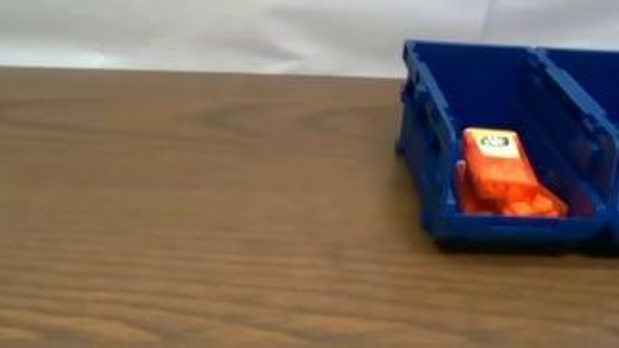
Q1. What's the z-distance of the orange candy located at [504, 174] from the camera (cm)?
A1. approx. 38.6 centimeters

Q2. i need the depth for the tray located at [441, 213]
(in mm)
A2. approx. 363 millimeters

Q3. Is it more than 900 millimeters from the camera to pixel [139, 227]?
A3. no

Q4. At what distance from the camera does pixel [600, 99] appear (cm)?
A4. approx. 49.5 centimeters

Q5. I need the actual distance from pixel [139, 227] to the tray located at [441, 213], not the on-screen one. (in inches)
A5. approx. 7.3 inches

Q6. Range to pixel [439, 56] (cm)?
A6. approx. 47.0 centimeters

